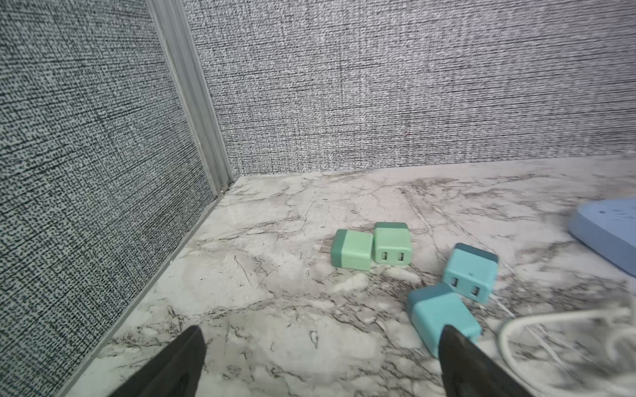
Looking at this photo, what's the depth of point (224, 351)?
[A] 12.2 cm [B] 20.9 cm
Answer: B
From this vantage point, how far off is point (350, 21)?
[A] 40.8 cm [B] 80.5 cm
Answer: A
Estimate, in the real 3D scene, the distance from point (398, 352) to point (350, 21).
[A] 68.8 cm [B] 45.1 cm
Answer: B
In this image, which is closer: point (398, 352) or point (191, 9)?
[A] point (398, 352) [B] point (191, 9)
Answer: A
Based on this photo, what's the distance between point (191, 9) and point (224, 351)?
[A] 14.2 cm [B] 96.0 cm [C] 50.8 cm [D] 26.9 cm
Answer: C
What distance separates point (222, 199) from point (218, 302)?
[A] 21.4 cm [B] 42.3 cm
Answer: A
